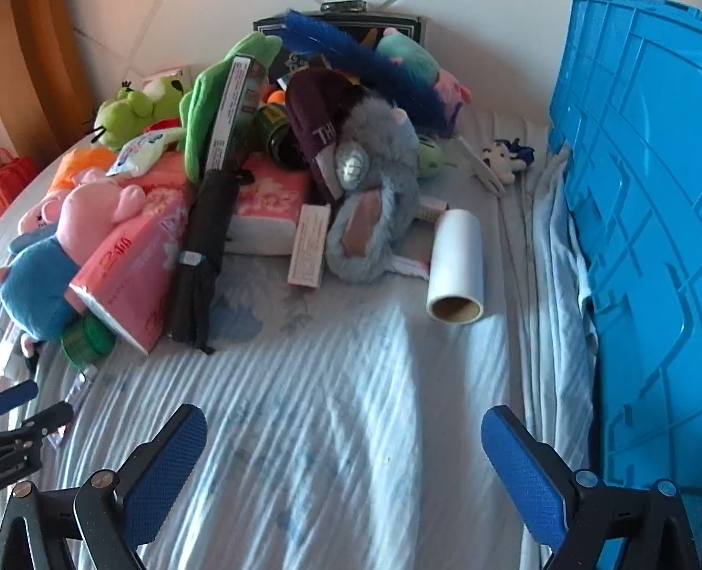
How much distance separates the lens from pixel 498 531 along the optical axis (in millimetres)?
161

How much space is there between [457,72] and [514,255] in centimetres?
46.0

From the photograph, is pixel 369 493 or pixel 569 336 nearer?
pixel 369 493

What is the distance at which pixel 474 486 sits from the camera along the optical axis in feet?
0.596

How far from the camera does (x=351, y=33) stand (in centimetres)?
41.9

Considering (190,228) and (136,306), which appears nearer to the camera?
(136,306)

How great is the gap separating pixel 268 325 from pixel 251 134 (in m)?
0.202

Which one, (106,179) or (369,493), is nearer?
(369,493)

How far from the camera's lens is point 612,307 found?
17.3 centimetres

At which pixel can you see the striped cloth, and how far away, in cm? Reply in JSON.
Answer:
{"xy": [351, 373], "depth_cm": 24.2}

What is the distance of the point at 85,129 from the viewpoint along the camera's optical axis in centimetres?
63.0

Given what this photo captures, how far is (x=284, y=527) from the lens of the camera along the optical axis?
171 mm

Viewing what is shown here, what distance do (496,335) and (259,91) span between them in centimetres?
32.5

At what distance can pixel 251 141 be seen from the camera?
0.319 m

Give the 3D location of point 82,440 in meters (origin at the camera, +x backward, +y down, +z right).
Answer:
(-0.193, 0.128, -0.231)

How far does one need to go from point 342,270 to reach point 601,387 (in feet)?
0.784

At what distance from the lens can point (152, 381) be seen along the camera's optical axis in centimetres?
23.3

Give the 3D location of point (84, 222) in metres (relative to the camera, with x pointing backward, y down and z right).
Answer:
(-0.213, -0.058, -0.224)
